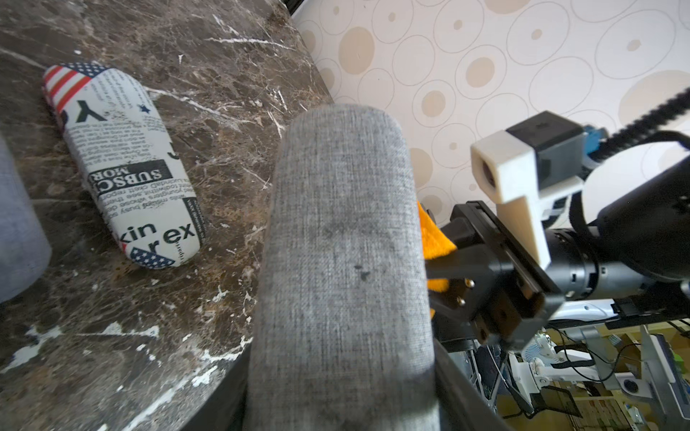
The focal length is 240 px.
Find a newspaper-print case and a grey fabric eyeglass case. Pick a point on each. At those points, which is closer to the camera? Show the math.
Newspaper-print case: at (123, 160), depth: about 17.3 cm
Grey fabric eyeglass case: at (343, 261), depth: about 7.9 cm
Depths: 7.9 < 17.3
Closer: grey fabric eyeglass case
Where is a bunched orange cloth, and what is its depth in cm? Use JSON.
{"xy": [435, 241], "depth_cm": 17.2}
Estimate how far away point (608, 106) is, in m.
0.491
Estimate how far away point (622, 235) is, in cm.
16.6
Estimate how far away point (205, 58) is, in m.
0.324
